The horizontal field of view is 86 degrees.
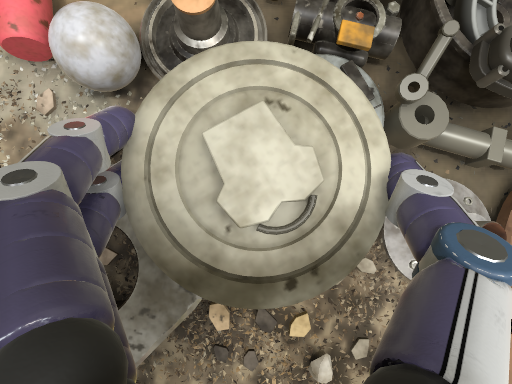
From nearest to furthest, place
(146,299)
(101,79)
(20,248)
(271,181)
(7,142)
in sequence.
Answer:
(20,248) < (271,181) < (146,299) < (101,79) < (7,142)

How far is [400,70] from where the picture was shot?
9.75 inches

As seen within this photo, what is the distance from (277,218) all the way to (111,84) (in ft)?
0.598

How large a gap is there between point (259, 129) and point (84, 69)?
0.163 m

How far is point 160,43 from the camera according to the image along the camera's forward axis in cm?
23.5

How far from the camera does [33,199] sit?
0.201ft

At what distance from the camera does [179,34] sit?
0.217m

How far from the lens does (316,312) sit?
0.739 feet

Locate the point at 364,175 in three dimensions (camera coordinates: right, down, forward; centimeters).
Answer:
(4.5, -0.7, 11.4)

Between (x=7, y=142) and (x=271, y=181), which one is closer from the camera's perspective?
(x=271, y=181)

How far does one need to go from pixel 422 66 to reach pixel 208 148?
0.183 meters

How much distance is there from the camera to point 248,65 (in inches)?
4.59

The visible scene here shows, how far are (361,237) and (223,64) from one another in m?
0.093

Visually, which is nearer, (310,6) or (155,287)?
(155,287)

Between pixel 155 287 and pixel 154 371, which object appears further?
pixel 154 371

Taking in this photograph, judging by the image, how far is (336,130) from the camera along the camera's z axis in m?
0.114

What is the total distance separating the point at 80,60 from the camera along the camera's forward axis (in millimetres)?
191

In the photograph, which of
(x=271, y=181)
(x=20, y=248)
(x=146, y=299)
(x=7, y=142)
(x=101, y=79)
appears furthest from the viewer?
(x=7, y=142)

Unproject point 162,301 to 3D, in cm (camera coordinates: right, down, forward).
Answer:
(-6.1, 7.1, 18.0)

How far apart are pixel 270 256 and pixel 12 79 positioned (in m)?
0.279

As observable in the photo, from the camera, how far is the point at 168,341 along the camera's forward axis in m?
0.220

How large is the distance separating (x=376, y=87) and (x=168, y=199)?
7.68 inches

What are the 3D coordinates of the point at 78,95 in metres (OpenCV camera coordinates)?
(-0.153, -0.083, 0.237)
